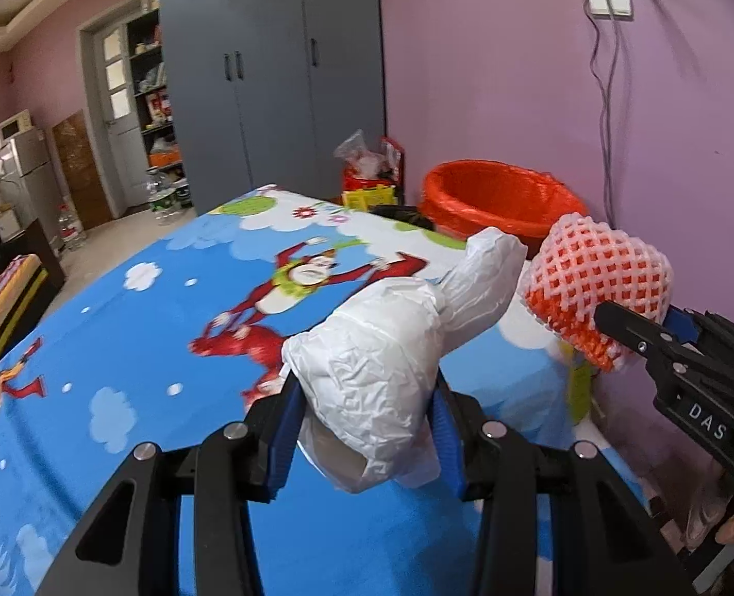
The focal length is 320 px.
How far away does the bed located at (135, 344) sit from the point where this was shot? I need it in m. Leave out the unit. -> 0.271
Could you estimate how far the point at (236, 243) is from the camera? I need it in m. Leave out the unit. -> 0.410
Compare the depth of the orange-lined bin located at (496, 201) and the crumpled white plastic bag located at (393, 360); which is closer to the camera? -> crumpled white plastic bag
If you stretched a string from the point at (103, 373) straight to the crumpled white plastic bag located at (393, 360), how long would it be? I need it in m. Leave out the unit. -> 0.323
hey which is further back, the point at (536, 217) or the point at (387, 132) -> point at (387, 132)
Can you tell me whether the point at (103, 373) or the point at (149, 286) is closer to the camera? -> point at (103, 373)
Looking at this photo, what's the depth of the point at (128, 203)? I need it in m. Leave out the unit. -> 2.488
How far is the point at (326, 71) from me, looking through this camera? I need it in m. Leave out the unit. -> 1.365
